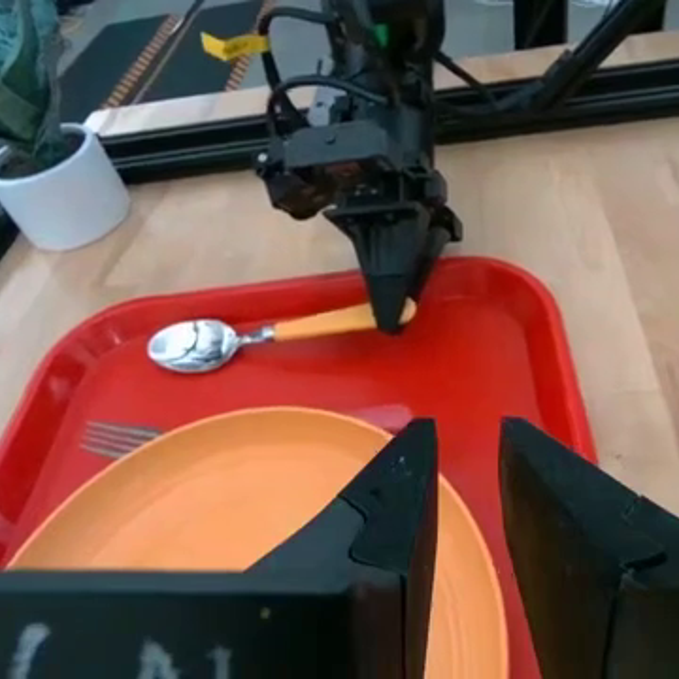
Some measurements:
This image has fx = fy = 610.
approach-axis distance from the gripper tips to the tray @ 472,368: 26.1 centimeters
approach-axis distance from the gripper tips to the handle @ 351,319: 30.2 centimeters
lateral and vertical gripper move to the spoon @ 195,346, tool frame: 16.2 centimeters to the left; 8.9 centimeters down
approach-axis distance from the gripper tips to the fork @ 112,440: 24.7 centimeters
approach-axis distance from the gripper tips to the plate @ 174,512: 18.5 centimeters
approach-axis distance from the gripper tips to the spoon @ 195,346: 30.1 centimeters
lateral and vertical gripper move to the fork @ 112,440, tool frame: 20.3 centimeters to the left; 13.4 centimeters down
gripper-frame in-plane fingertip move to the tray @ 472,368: 2.6 centimeters to the right; 9.0 centimeters down
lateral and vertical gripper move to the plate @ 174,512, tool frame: 14.1 centimeters to the left; 14.4 centimeters down
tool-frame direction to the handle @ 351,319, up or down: down
